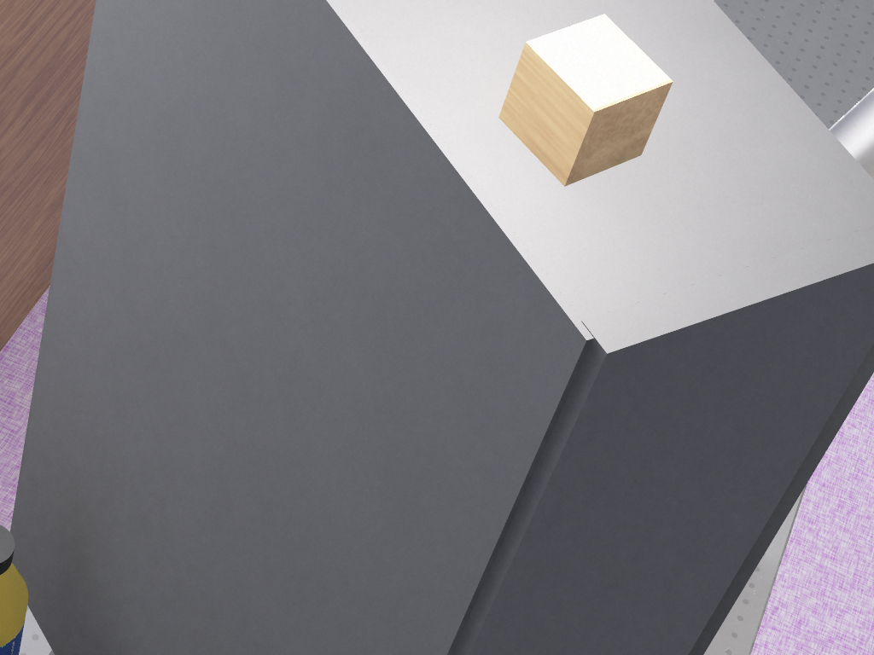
[request] Can you measure point (x=204, y=497) to the block at (x=584, y=99) (m)? Roughly is fine. Leave out the unit.
[reply] 0.4
[request] Can you measure point (x=720, y=83) to point (x=34, y=486) (m)? Roughly is fine. Leave out the unit.
[reply] 0.6
[request] Can you measure point (x=53, y=629) to point (x=84, y=578) (m)? Roughly is fine. Leave out the unit.
[reply] 0.1
[request] Can you measure point (x=736, y=541) to point (x=14, y=477) (m)? Roughly is fine. Leave out the unit.
[reply] 1.5
[request] the camera and the block at (x=584, y=99) less than 0.6 m apart?
[reply] No.
[request] Tell me the distance from the viewpoint to point (x=204, y=497). I need it in m. Roughly is fine. Leave out the unit.
[reply] 1.1
